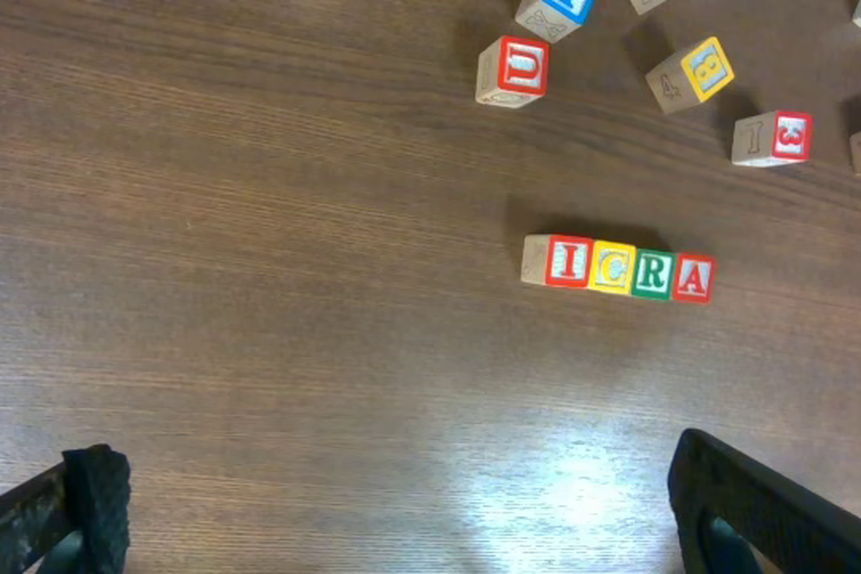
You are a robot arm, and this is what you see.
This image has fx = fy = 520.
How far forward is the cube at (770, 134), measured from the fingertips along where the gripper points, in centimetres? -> 27.6 cm
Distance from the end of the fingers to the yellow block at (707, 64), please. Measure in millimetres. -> 344 mm
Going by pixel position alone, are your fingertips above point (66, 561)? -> yep
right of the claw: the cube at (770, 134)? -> yep
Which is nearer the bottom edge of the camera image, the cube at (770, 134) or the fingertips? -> the fingertips
